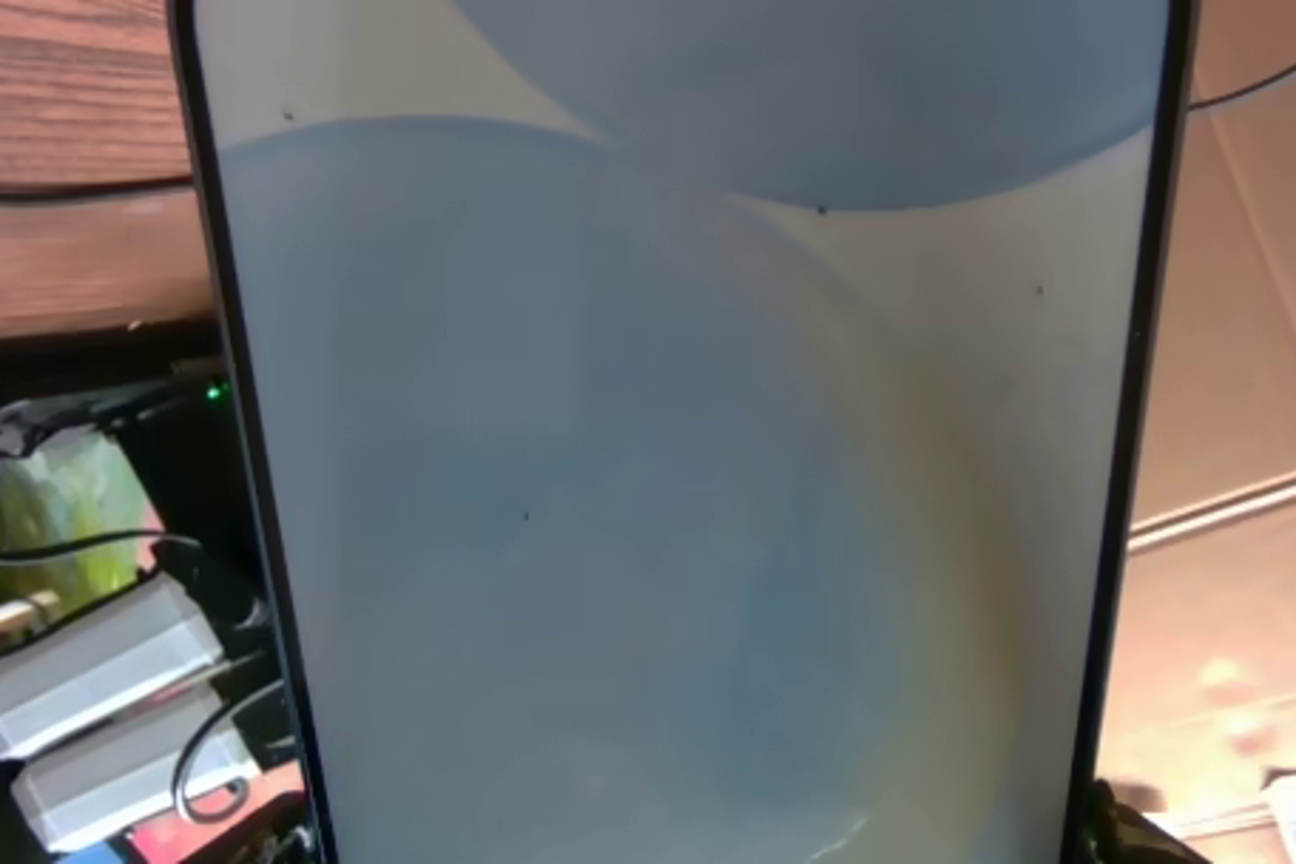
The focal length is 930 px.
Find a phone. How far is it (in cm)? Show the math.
Position in the image: (689, 513)
Endpoints: (260, 511), (1129, 511)
Size in pixels = 1129 − 260 = 869 px
Actual size ≈ 7.5 cm
Depth = focal length × actual size / size in pixels = 930 × 7.5 / 869 = 8.0 cm
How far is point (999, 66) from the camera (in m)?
0.068
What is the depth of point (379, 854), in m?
0.089
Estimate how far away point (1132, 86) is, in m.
0.069
